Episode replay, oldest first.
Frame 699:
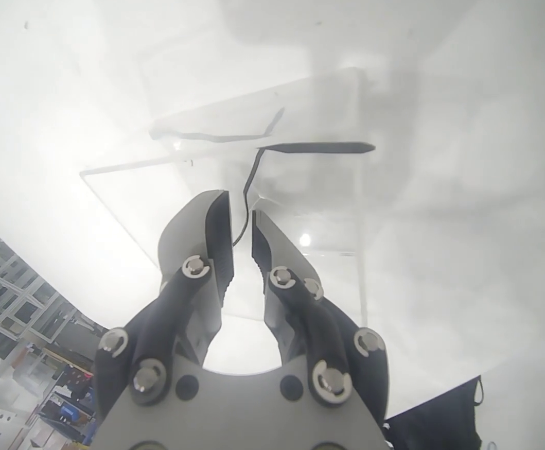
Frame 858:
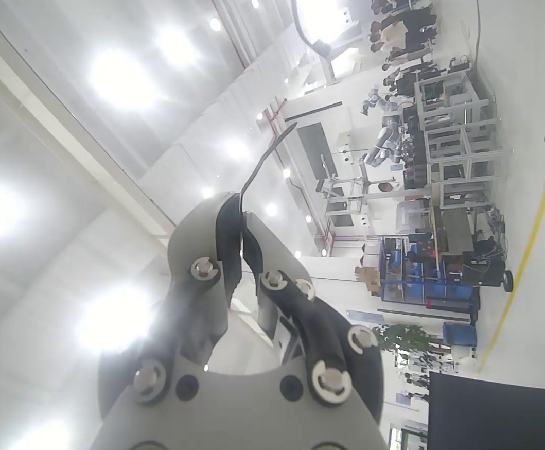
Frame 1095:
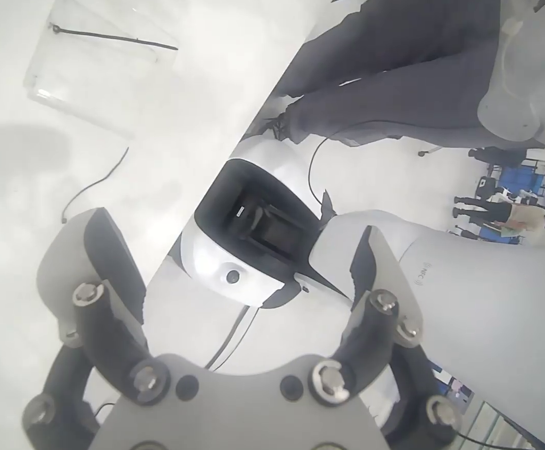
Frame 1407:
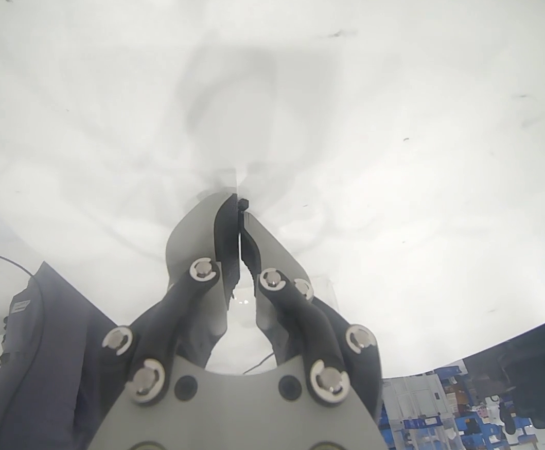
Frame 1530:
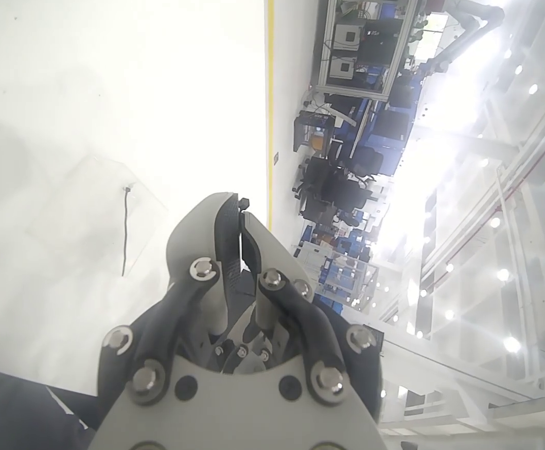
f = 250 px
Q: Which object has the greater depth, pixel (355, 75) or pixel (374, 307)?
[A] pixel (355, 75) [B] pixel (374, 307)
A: B
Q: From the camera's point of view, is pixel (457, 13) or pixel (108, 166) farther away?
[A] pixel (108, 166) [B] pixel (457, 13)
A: B
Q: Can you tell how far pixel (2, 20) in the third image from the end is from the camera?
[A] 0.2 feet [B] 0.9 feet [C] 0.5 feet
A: C
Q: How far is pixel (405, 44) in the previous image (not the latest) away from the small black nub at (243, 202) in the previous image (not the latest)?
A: 0.3 feet
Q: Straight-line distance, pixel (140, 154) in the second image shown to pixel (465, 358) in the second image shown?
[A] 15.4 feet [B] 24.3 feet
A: B
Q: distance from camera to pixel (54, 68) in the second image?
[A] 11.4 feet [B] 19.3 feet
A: A
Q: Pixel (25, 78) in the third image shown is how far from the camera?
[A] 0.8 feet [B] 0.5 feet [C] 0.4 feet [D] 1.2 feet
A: B
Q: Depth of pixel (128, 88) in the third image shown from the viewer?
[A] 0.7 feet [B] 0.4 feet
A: A
